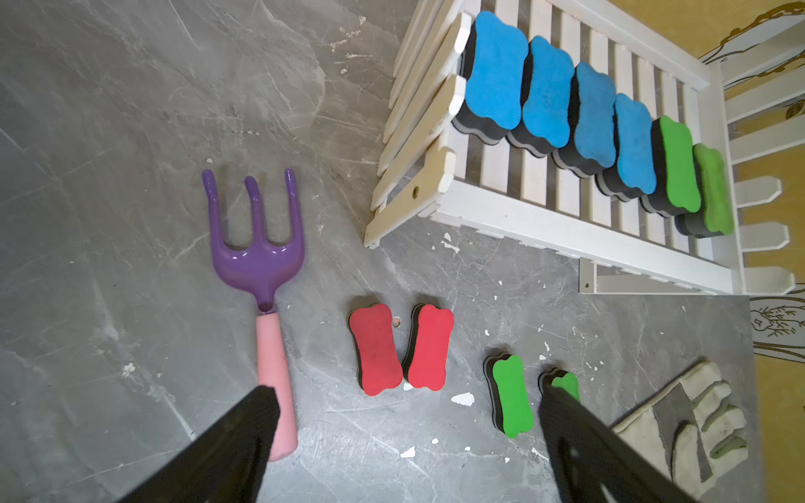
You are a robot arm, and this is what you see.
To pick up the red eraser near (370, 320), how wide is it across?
It measures about 1.3 in.
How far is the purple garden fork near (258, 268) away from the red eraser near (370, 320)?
About 4.1 in.
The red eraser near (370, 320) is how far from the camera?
I'd estimate 9.9 in.
